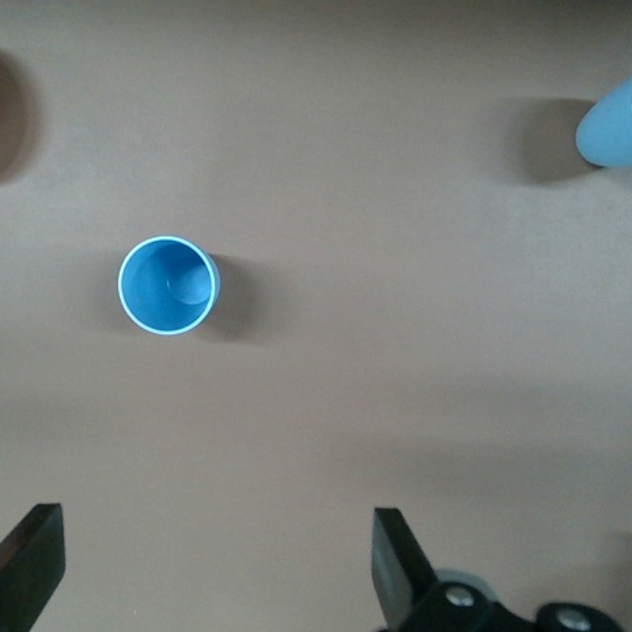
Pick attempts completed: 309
Prompt: so is the point at <167, 284> left of the tool tip or what
Response: Yes.

Prompt: What is the depth gap between the gripper fingertips and the point at <167, 284>, along the approach direction only in millimetres? No need to be exact. Number only.
Response: 366

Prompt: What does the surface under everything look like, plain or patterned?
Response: Plain greyish beige

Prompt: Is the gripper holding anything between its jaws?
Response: No, there is nothing between the gripper's jaws.

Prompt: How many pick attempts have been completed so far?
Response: 309 pick attempts have been completed.

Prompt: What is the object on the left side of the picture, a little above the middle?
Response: A blue cup

